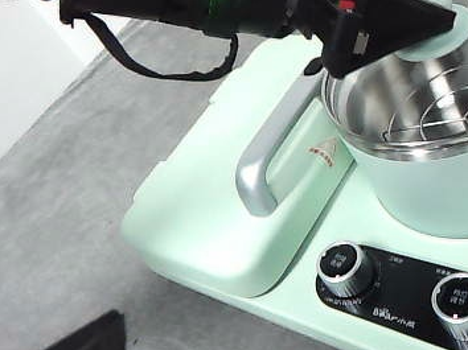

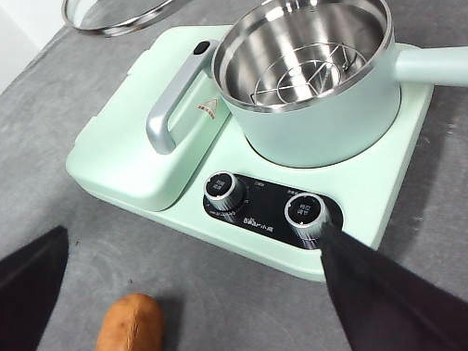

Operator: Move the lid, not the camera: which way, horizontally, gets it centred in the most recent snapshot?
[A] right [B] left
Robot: A
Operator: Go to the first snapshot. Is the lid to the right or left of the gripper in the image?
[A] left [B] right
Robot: B
